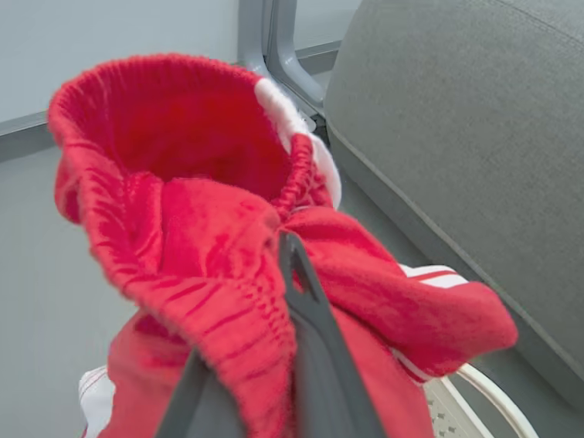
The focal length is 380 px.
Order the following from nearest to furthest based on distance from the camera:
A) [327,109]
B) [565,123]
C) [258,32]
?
[565,123] < [327,109] < [258,32]

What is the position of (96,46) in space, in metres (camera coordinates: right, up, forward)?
(-0.291, 0.258, 0.558)

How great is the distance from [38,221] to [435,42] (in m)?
0.570

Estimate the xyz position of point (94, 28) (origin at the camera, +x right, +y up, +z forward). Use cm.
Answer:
(-28.5, 27.6, 54.2)

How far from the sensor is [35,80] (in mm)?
532

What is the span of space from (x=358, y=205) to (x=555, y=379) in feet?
1.146

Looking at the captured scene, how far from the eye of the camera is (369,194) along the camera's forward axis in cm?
57.4

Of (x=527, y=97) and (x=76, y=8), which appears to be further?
(x=76, y=8)

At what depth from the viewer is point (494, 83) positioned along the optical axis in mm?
375

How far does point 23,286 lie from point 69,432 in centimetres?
20.9

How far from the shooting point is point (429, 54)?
0.420 m

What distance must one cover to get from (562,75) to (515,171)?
87 mm

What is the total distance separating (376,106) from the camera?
0.495 metres

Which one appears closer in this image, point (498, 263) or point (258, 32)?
point (498, 263)

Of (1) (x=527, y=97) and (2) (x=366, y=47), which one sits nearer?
(1) (x=527, y=97)

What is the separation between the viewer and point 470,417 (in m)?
0.313

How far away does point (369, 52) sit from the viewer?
48.5cm

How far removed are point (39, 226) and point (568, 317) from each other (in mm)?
667

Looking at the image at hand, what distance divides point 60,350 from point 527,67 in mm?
574

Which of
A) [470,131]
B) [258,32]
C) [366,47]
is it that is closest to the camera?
[470,131]

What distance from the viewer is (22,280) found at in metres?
0.470

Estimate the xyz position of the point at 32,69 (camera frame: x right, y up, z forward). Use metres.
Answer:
(-0.369, 0.215, 0.521)

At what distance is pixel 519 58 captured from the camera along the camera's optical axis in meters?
0.360
